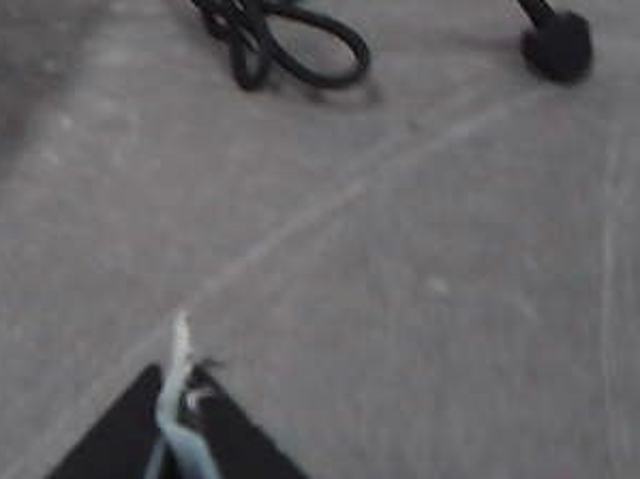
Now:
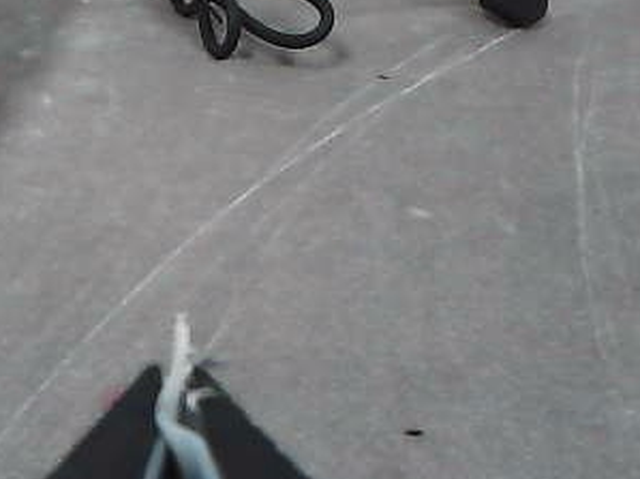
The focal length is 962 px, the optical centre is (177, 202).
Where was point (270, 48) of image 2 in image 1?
[300, 84]
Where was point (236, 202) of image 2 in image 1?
[250, 256]
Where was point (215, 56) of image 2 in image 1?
[243, 87]
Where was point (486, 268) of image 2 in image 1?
[503, 356]
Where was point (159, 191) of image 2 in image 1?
[171, 236]
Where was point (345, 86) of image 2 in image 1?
[373, 133]
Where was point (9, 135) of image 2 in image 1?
[24, 159]
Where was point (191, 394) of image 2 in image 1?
on the gripper
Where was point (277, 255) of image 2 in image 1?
[286, 321]
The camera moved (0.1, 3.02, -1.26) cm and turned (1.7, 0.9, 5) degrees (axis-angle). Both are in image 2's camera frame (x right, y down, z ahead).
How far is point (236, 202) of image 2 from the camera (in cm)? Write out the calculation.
Same point in image 1: (250, 256)
Lens distortion: small
Corrected for the turn = (250, 256) rotated by (-1.7, -0.9, -5) degrees = (241, 279)
Parallax in y = 279 - 202 = 77 px
Pixels from centre = 279 - 202 = 77 px
Depth = (focal length * move down - pixels from centre * move ahead) / parallax = (962 * 3.02 - 77 * (-1.26)) / 77 = (2905.24 - (-97.02)) / 77 = 3002.26 / 77 = 39.0 cm
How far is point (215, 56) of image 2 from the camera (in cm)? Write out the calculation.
Same point in image 1: (243, 87)
Lens distortion: small
Corrected for the turn = (243, 87) rotated by (-1.7, -0.9, -5) degrees = (219, 111)
Parallax in y = 111 - 56 = 55 px
Pixels from centre = 111 - 202 = -91 px
Depth = (focal length * move down - pixels from centre * move ahead) / parallax = (962 * 3.02 - (-91) * (-1.26)) / 55 = (2905.24 - 114.66) / 55 = 2790.58 / 55 = 50.7 cm
